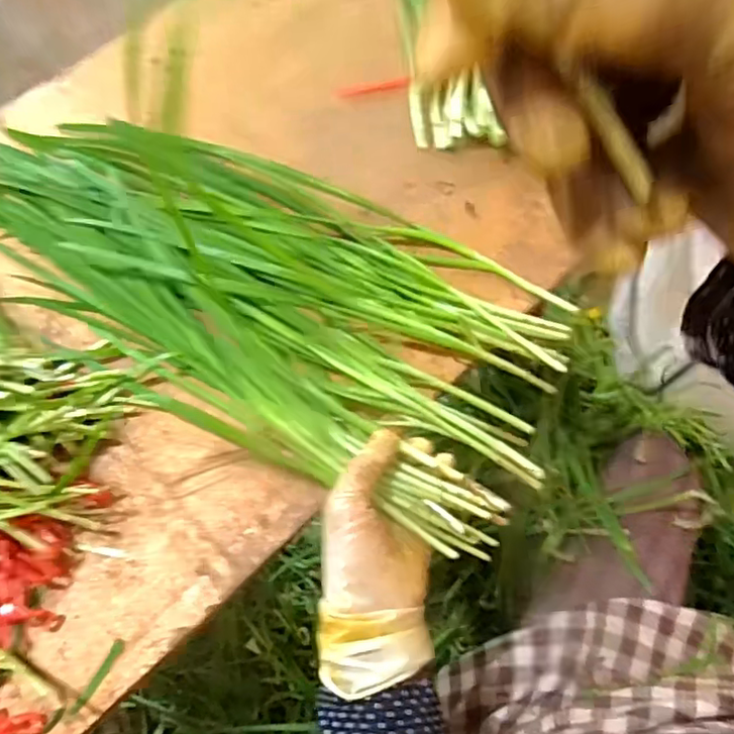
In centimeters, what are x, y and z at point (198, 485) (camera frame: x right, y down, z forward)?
(-11.5, 8.0, 41.8)

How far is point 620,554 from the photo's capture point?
516 mm

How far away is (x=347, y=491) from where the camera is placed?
0.362 m

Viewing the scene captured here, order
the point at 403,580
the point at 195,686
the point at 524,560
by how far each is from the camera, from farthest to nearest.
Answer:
the point at 195,686, the point at 524,560, the point at 403,580

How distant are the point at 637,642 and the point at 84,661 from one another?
0.392 metres

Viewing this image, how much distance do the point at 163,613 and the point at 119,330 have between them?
20.6 centimetres

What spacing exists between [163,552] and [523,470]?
236mm

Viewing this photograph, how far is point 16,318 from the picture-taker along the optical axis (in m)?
0.471

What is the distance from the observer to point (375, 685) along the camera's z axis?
0.327 metres

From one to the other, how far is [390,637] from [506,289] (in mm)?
270

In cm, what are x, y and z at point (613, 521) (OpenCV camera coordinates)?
(20.9, 13.2, 53.2)

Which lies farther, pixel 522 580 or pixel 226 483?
pixel 522 580

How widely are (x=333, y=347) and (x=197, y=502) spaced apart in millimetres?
140

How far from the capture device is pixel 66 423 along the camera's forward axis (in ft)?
1.309

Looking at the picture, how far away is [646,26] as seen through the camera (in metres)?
0.102

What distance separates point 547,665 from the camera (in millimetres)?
470

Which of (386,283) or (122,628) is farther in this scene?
(386,283)

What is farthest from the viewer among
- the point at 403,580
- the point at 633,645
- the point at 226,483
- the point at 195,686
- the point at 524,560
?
the point at 195,686

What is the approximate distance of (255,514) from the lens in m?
0.408

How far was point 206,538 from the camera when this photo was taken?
1.314 feet

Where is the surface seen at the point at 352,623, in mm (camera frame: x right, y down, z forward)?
(-8, 143, 341)

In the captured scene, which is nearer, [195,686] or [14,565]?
[14,565]

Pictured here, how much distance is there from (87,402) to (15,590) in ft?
0.417
